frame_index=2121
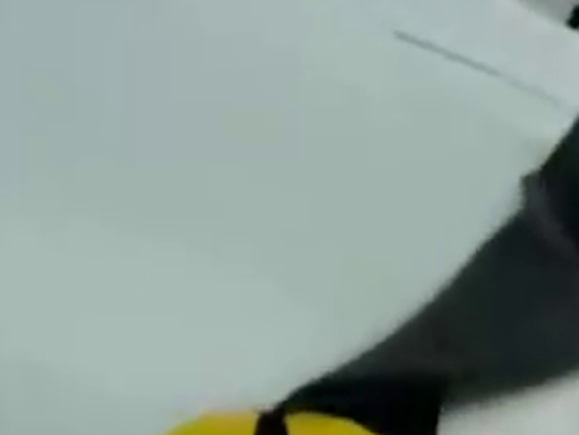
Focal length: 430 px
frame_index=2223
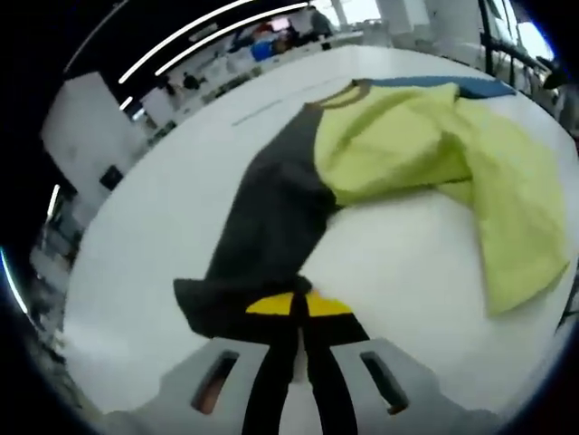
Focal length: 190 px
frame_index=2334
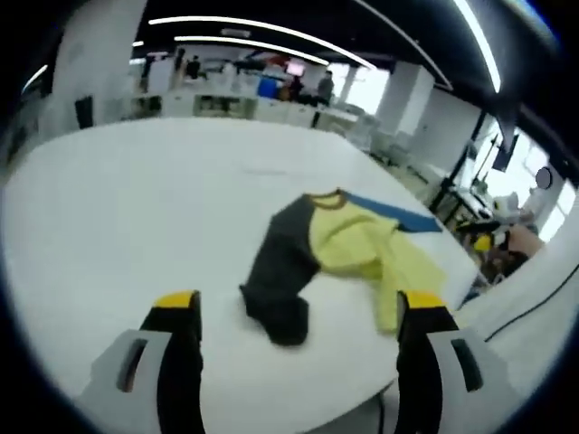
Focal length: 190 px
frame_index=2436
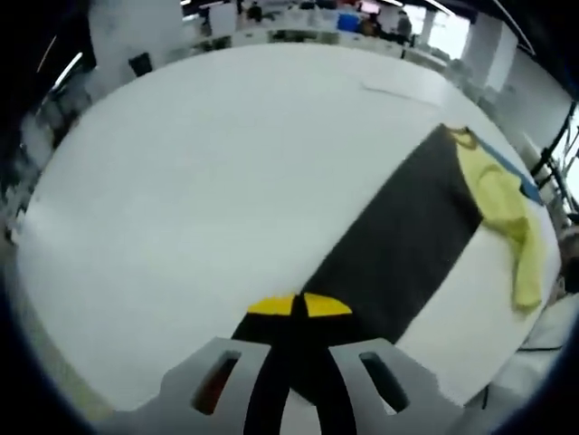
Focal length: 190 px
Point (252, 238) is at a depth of 16.3 cm.
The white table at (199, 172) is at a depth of 20.1 cm.
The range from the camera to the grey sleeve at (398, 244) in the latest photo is 16.0 cm.
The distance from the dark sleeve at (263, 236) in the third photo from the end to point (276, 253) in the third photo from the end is 2.2 cm.
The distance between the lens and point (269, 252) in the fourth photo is 15.7 cm.
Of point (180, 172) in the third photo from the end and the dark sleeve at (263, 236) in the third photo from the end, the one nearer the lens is the dark sleeve at (263, 236) in the third photo from the end.
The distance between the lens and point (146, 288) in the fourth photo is 13.0 cm.
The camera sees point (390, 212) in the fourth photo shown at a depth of 17.7 cm.
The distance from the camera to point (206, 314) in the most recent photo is 12.6 cm.
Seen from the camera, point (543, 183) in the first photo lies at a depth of 28.4 cm.
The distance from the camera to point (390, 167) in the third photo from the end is 14.0 cm.
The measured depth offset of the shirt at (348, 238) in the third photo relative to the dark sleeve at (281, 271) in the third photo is 11.0 cm.
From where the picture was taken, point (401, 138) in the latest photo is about 25.0 cm away.
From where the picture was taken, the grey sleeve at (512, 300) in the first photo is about 19.9 cm away.
